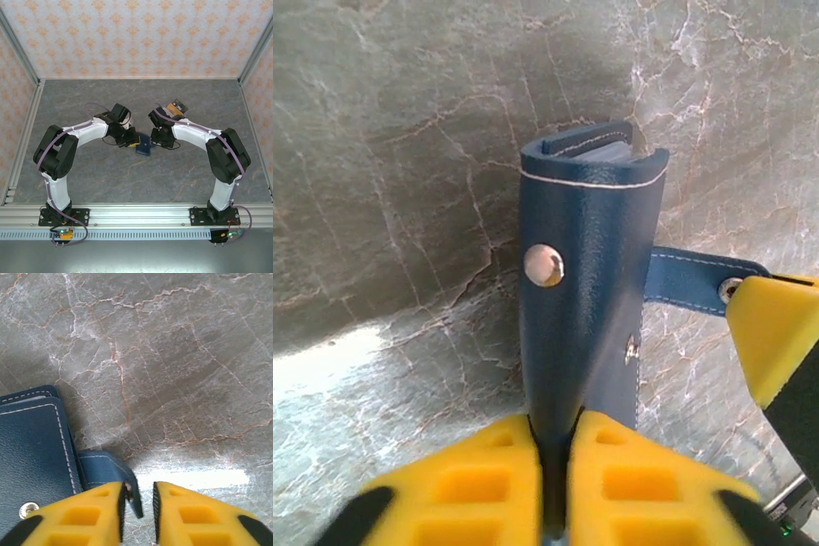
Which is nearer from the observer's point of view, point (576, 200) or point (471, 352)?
point (576, 200)

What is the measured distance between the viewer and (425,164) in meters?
0.099

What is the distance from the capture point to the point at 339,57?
8.2 cm

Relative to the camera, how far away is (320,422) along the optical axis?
107 mm

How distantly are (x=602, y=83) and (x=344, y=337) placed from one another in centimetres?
9.1

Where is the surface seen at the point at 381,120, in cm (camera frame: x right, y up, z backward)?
(-3.3, 3.1, -9.0)

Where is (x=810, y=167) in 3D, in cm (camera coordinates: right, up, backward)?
(12.4, 4.9, -20.7)

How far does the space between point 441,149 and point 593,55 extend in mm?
47

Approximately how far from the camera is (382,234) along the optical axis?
0.099 metres

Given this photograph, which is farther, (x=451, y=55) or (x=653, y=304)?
(x=653, y=304)

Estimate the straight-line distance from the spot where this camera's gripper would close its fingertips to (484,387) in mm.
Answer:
46

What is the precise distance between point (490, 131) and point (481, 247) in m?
0.029

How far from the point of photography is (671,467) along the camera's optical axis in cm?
7.0

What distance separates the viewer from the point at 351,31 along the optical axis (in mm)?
81

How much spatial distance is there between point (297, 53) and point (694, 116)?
0.115 metres

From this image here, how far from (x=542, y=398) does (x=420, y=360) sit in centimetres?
5.2

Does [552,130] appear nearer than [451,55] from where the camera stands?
No

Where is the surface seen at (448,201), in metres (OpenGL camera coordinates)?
(-0.023, 0.017, -0.105)

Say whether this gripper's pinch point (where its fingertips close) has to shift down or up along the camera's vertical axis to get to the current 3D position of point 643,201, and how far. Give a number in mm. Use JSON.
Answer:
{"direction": "up", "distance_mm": 47}

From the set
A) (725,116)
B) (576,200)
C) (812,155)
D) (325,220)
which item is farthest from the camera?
(812,155)

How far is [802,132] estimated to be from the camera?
19.1 centimetres

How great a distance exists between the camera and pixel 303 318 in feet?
0.313

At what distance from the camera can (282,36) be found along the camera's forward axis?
0.249 feet

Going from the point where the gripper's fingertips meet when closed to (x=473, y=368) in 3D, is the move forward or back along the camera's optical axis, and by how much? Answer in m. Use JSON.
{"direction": "forward", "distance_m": 0.036}

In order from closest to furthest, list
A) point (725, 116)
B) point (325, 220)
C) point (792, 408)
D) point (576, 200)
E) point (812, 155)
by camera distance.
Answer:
point (576, 200), point (325, 220), point (792, 408), point (725, 116), point (812, 155)

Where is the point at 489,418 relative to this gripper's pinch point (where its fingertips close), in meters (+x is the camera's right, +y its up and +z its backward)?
(-0.019, -0.011, -0.048)

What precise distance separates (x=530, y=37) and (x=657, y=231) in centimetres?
7.9
